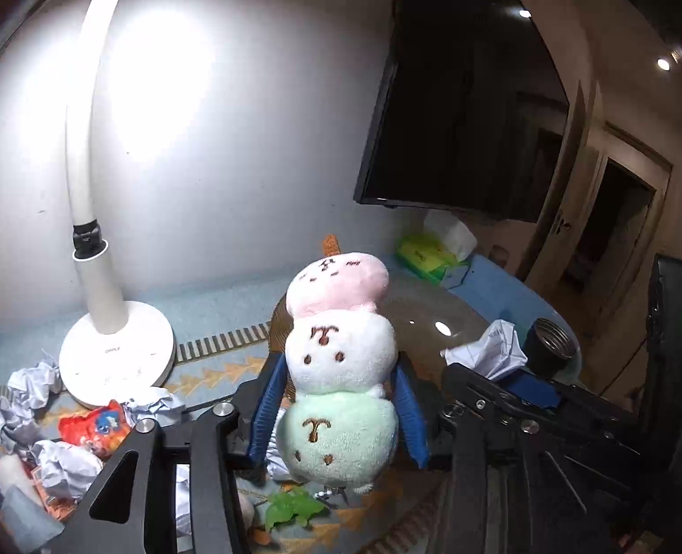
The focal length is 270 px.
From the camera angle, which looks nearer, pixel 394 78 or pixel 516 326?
pixel 394 78

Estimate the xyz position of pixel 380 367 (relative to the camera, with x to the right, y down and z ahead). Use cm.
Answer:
(1.5, 3.5, 10.0)

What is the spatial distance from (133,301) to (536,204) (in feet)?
3.567

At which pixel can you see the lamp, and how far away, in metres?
(113,347), 0.213 metres

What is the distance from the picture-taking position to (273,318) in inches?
9.57

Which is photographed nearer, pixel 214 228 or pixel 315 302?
pixel 315 302

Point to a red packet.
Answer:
[97,429]

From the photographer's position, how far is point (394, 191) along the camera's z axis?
336 mm

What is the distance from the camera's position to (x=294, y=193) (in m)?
0.377

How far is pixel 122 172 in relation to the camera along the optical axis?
217 millimetres

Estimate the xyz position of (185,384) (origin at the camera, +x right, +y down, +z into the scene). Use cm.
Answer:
(-15.8, 10.8, 22.9)

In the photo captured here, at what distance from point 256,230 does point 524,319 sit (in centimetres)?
51.8

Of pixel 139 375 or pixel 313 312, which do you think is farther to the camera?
pixel 139 375

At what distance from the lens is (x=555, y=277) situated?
232.9cm

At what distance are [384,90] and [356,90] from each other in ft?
0.349

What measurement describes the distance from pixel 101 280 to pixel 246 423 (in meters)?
0.251

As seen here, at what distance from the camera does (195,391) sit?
0.226m

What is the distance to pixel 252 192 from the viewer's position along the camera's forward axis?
1.108 ft

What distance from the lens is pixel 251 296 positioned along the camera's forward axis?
1.214ft
